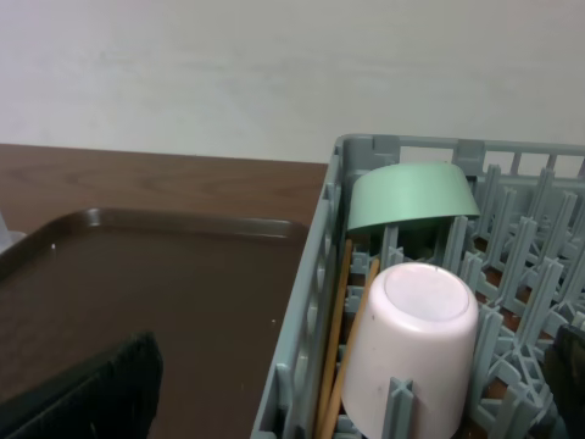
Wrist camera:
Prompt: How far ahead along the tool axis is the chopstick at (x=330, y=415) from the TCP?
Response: 9.5 centimeters

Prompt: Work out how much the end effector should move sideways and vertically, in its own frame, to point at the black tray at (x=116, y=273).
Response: left: 22.4 centimeters, down: 13.5 centimeters

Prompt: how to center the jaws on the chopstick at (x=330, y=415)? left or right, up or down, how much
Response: left: 1.0 centimeters, down: 13.6 centimeters

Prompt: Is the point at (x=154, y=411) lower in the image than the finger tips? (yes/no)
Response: yes

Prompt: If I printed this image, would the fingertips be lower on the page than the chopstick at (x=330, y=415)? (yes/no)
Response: no

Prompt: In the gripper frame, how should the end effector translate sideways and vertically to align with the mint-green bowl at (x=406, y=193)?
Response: right: 4.5 centimeters, down: 4.0 centimeters

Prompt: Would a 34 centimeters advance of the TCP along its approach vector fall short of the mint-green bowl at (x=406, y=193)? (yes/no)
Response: no

